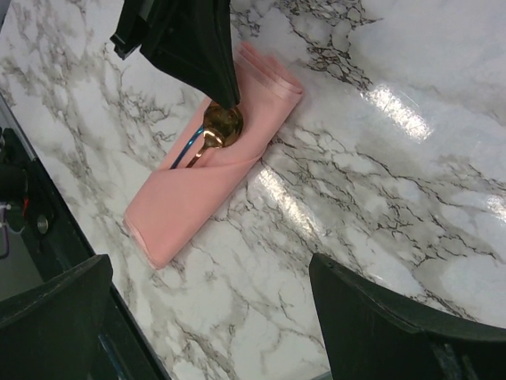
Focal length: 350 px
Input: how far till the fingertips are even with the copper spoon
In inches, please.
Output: 7.7 inches
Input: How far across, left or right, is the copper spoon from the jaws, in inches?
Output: right: 0.3 inches
